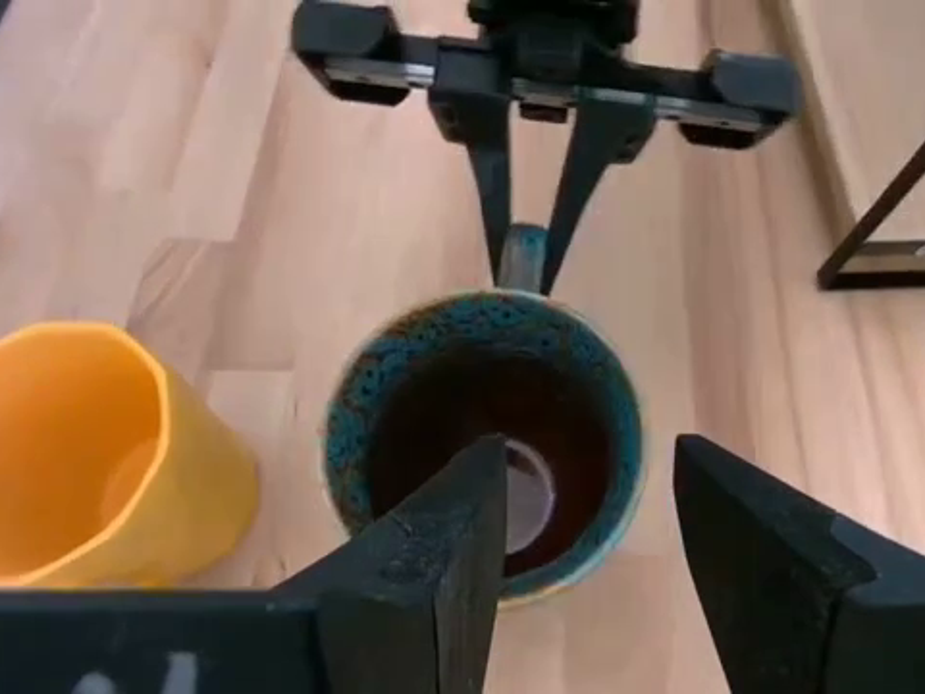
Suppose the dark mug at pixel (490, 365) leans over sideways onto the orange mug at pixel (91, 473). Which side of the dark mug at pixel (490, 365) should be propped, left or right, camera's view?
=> Left
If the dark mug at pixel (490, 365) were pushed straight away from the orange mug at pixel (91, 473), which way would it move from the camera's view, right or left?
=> Right
